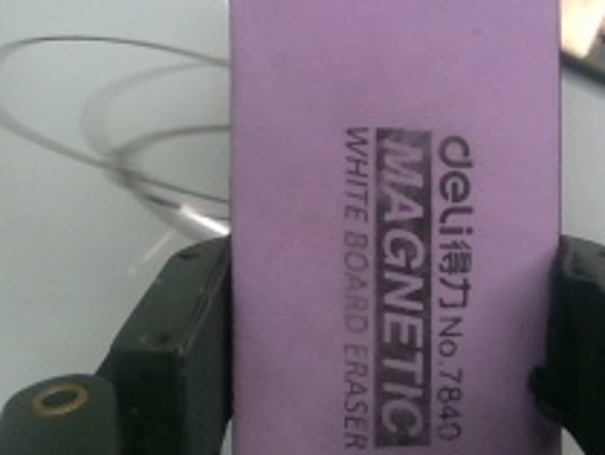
**Between the spot at pixel (x=406, y=256) and the spot at pixel (x=441, y=71), how far is it in millimeters?**
approximately 28 mm

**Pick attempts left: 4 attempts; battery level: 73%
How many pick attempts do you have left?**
4 attempts

**Distance, the spot at pixel (x=400, y=366) to the spot at pixel (x=409, y=175) in millimeters?**
approximately 28 mm

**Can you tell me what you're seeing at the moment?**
I see a purple Deli magnetic whiteboard eraser between my dark gripper jaws, with a pale surface and some thin looping lines behind it.

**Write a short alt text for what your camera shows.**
A purple magnetic whiteboard eraser between two dark gripper jaws.

**Estimate the real-world distance between the spot at pixel (x=314, y=299) and the purple eraser at (x=395, y=233). [millimeters]**
approximately 16 mm

